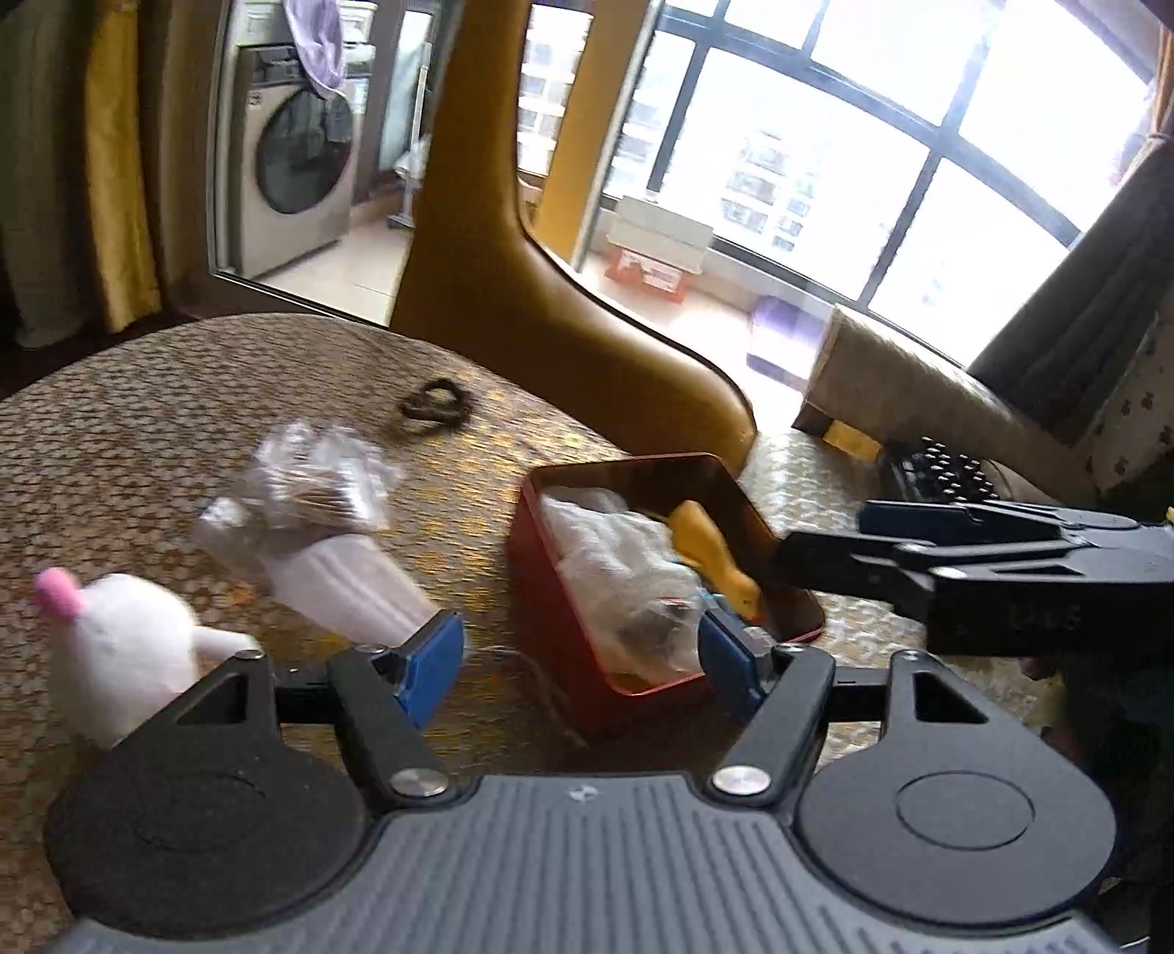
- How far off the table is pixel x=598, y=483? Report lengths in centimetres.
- It's 4.4 centimetres up.
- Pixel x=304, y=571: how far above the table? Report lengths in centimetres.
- Its height is 2.9 centimetres.
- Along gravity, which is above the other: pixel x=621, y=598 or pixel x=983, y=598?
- It's pixel x=983, y=598.
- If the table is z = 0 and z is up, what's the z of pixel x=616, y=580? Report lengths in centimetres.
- It's 6.6 centimetres up.
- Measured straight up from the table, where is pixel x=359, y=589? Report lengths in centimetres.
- It's 2.8 centimetres up.
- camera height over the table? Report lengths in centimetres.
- The camera is at 31.5 centimetres.
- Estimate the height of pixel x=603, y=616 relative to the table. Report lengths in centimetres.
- It's 5.7 centimetres up.
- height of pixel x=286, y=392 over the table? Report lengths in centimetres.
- Its height is 0.0 centimetres.
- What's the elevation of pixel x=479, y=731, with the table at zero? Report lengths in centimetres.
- It's 0.0 centimetres up.
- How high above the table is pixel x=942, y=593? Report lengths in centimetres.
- It's 24.2 centimetres up.
